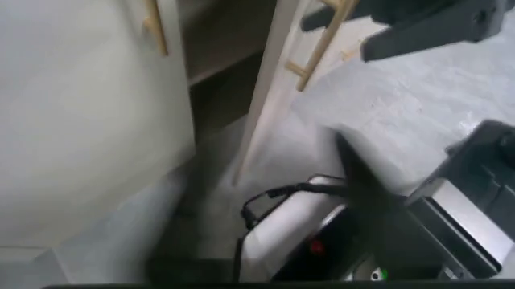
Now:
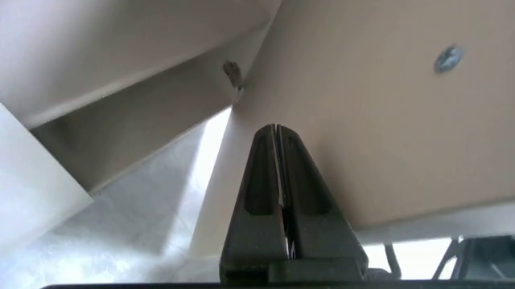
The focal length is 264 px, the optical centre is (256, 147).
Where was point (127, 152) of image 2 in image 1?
[228, 121]
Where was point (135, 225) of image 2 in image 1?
[229, 179]
